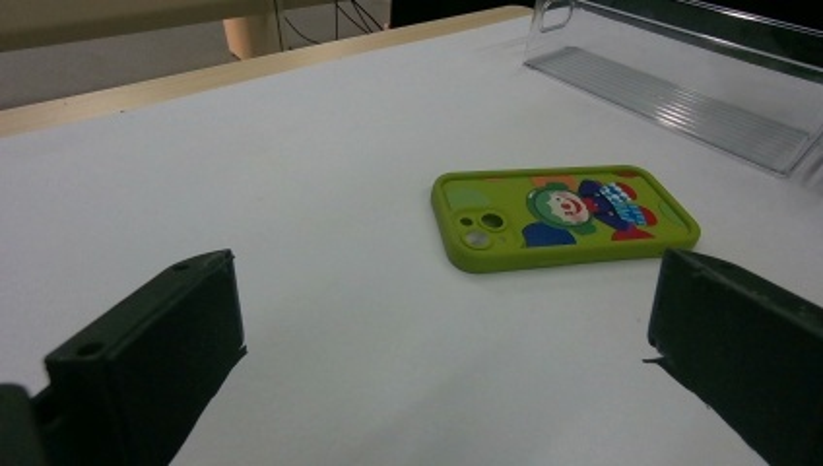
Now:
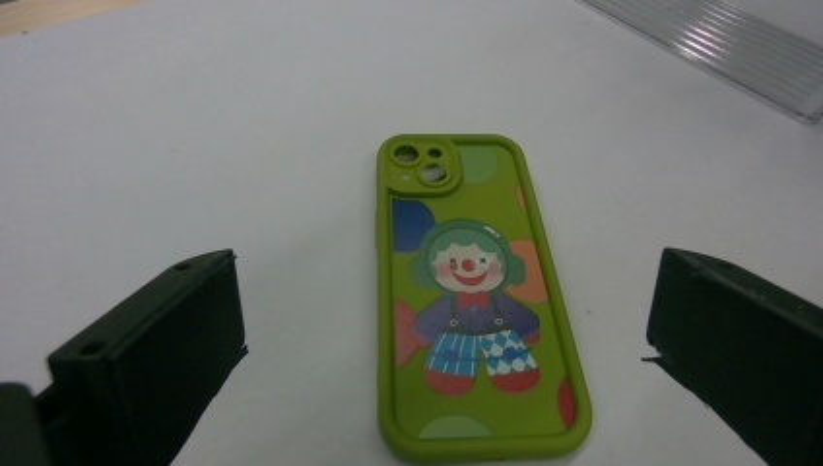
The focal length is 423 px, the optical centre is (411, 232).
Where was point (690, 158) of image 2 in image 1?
[693, 203]
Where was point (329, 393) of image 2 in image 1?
[424, 391]
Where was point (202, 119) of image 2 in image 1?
[279, 175]
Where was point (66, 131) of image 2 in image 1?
[163, 184]
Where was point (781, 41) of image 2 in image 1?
[744, 118]
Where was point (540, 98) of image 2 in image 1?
[560, 159]
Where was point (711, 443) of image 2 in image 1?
hidden
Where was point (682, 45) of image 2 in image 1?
[666, 120]
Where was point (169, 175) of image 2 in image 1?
[256, 218]
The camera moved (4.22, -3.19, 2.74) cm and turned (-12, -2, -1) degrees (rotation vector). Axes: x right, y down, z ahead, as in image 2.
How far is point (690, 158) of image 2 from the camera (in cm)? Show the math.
Match in image 1: (693, 203)
Lens distortion: small
With the camera's turn undone = (693, 203) rotated by (12, 2, 1) degrees = (727, 115)
Parallax in y = 115 - 158 = -43 px
Pixels from centre = 115 - 232 = -117 px
Depth = (focal length * move down - pixels from centre * move ahead) / parallax = (423 * (-3.19) - (-117) * 2.74) / (-43) = (-1349.37 - (-320.58)) / (-43) = -1028.79 / (-43) = 23.9 cm
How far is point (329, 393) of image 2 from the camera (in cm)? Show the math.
Match in image 1: (424, 391)
Lens distortion: small
With the camera's turn undone = (424, 391) rotated by (12, 2, 1) degrees = (436, 296)
Parallax in x = 436 - 329 = 107 px
Pixels from centre = 436 - 411 = 25 px
Depth = (focal length * move right - pixels from centre * move ahead) / parallax = (423 * 4.22 - 25 * 2.74) / 107 = (1785.06 - 68.5) / 107 = 1716.56 / 107 = 16.0 cm
